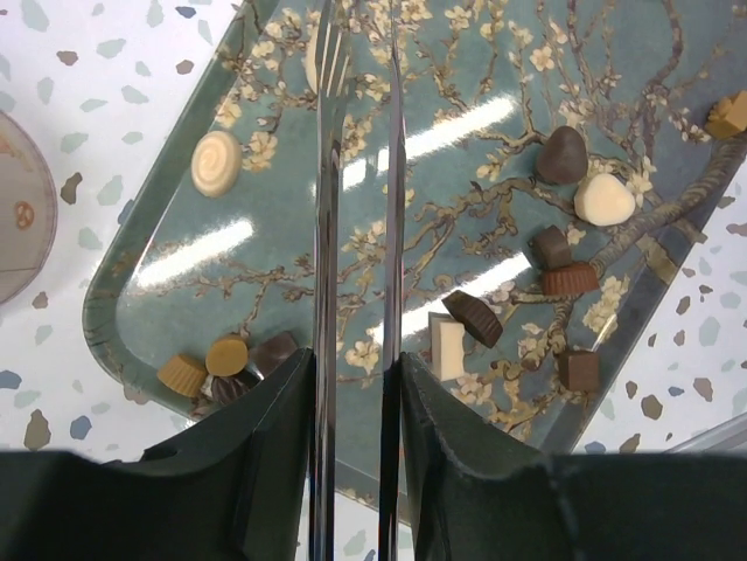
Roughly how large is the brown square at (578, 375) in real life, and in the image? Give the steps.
True span ~ 2.5 cm
Endpoints: (578, 351), (578, 390)
Span in the image = 390 - 351 = 39 px
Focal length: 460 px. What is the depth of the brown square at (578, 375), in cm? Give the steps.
Depth = focal length * true span / span in the image = 460 * 2.5 / 39 = 29.5 cm
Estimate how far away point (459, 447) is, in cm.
7.4
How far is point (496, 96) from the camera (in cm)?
27.8
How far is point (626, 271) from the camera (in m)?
0.300
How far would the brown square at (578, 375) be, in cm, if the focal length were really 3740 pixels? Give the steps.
Depth = focal length * true span / span in the image = 3740 * 2.5 / 39 = 239.7 cm
